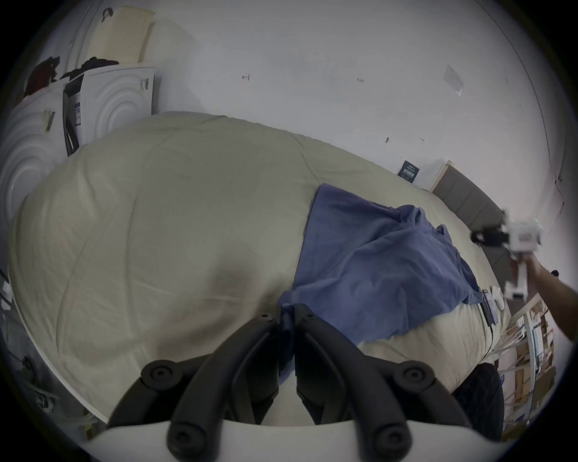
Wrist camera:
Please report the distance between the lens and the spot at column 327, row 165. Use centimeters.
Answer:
53.9 centimeters
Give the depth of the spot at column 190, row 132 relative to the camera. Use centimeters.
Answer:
46.4 centimeters
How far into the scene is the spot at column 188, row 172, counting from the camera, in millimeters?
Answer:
291 millimeters
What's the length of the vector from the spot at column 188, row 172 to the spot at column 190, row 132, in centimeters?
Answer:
31.8 centimeters
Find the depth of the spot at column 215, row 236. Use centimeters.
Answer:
20.8 centimeters
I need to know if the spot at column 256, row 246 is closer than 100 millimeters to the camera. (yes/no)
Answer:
no
